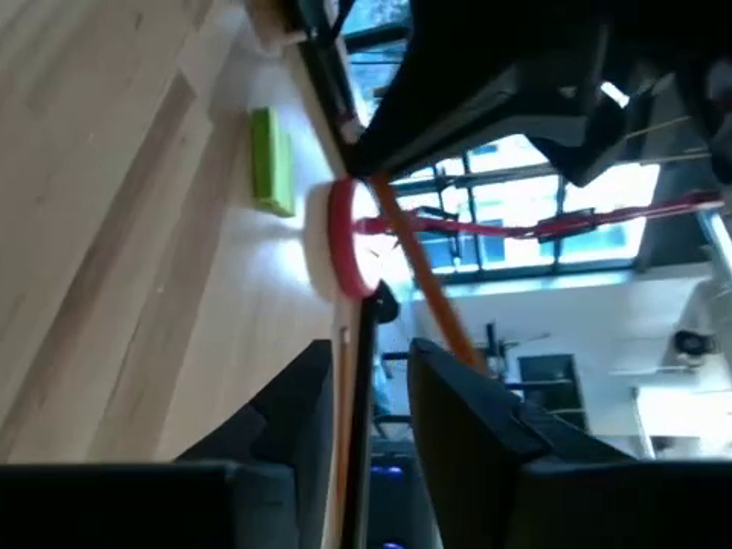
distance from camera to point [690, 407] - 202.3 in.
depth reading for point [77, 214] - 8.3 in.
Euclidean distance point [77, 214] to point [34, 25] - 3.1 in.
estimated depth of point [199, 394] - 11.4 in.
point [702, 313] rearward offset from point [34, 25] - 190.7 in.
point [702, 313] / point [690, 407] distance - 37.6 in.
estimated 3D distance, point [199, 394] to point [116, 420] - 2.7 in.
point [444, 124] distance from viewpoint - 6.3 in.
